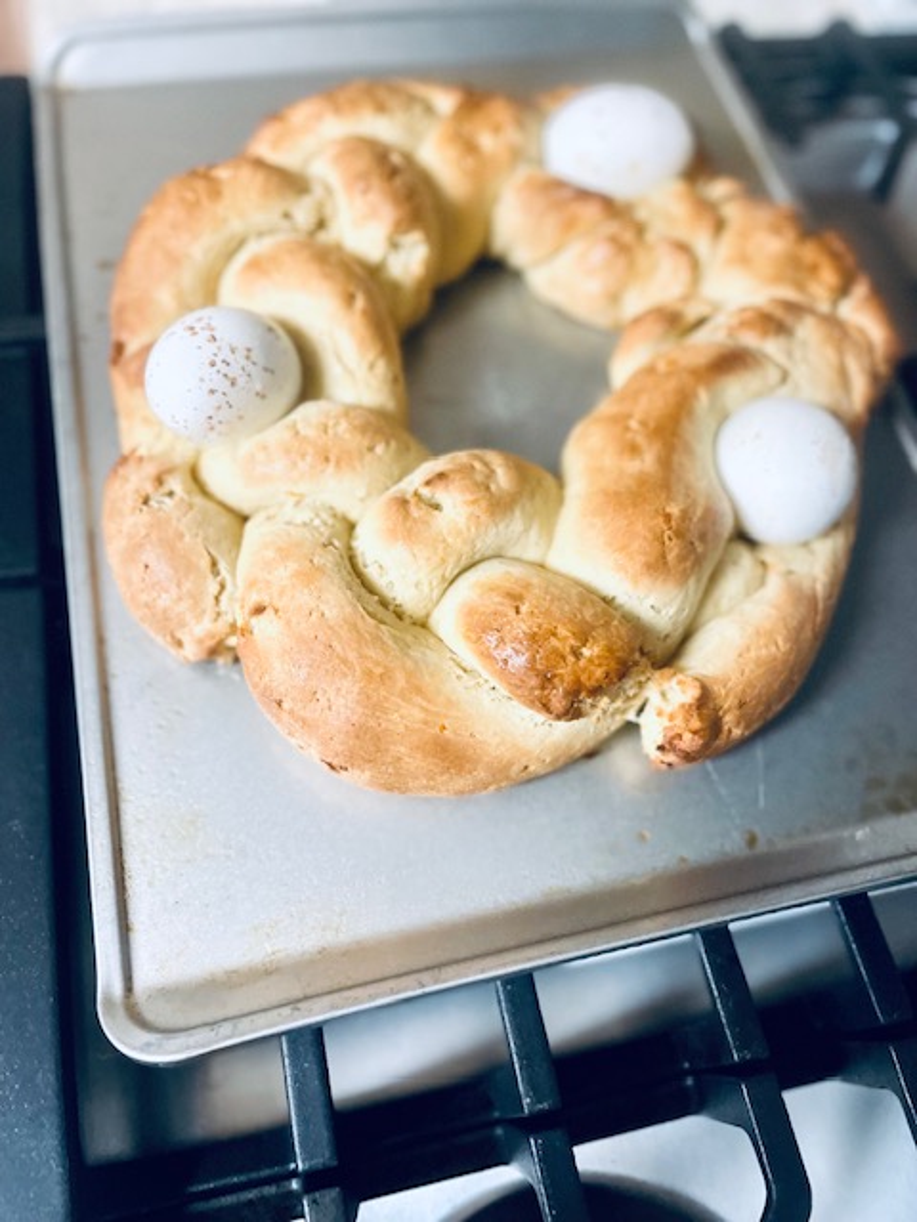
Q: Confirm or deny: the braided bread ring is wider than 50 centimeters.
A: Nope
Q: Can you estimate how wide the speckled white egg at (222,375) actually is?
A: 4.7 centimeters
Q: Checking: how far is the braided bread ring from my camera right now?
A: 61.0 centimeters
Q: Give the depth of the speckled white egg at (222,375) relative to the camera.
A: 61.2 centimeters
